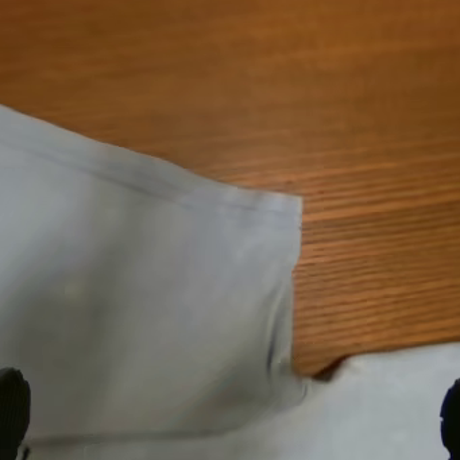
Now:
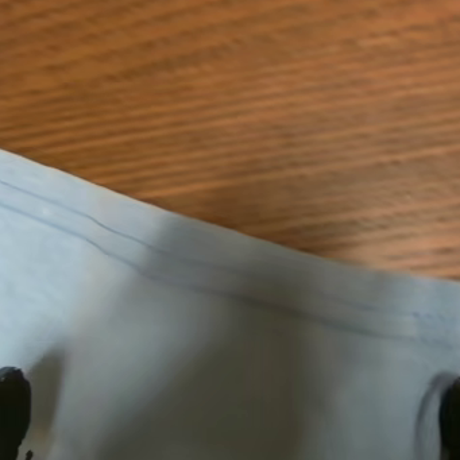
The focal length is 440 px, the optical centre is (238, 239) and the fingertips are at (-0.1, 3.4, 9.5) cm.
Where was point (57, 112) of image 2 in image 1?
[65, 96]
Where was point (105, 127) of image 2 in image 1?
[97, 107]
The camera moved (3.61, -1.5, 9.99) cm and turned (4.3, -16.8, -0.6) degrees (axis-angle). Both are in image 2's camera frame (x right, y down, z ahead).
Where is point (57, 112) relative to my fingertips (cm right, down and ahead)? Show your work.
In image 1: (65, 96)
Lens distortion: small
Corrected for the turn = (65, 96) rotated by (-4.3, 16.8, 0.6) degrees = (205, 139)
Parallax in x = 205 − 57 = 148 px
Pixels from centre = 205 − 238 = -33 px
Depth = (focal length × move right − pixels from centre × move ahead) ÷ parallax = (440 × 3.61 − (-33) × 9.99) ÷ 148 = (1588.4 − (-329.67)) ÷ 148 = 1918.07 ÷ 148 = 13.0 cm
Right of the camera = (x − centre x) × depth ÷ focal length = (57 − 238) × 13.0 ÷ 440 = -5.3 cm
Down from the camera = (y − centre y) × depth ÷ focal length = (112 − 239) × 13.0 ÷ 440 = -3.8 cm
Offset = (right, down, depth) − fingertips = (-5.3, -3.8, 13.0) − (-0.1, 3.4, 9.5) = (-5.2, -7.2, 3.5) cm
Is that point where the fingertips would close? no
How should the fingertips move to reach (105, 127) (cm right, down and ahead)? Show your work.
In image 1: (97, 107)
Lens distortion: small
Corrected for the turn = (97, 107) rotated by (-4.3, 16.8, 0.6) degrees = (233, 147)
Parallax in x = 233 − 105 = 128 px
Pixels from centre = 233 − 238 = -5 px
Depth = (focal length × move right − pixels from centre × move ahead) ÷ parallax = (440 × 3.61 − (-5) × 9.99) ÷ 128 = (1588.4 − (-49.95)) ÷ 128 = 1638.35 ÷ 128 = 12.8 cm
Right of the camera = (x − centre x) × depth ÷ focal length = (105 − 238) × 12.8 ÷ 440 = -3.9 cm
Down from the camera = (y − centre y) × depth ÷ focal length = (127 − 239) × 12.8 ÷ 440 = -3.3 cm
Offset = (right, down, depth) − fingertips = (-3.9, -3.3, 12.8) − (-0.1, 3.4, 9.5) = (-3.8, -6.7, 3.3) cm
Is that point where the fingertips would close? no
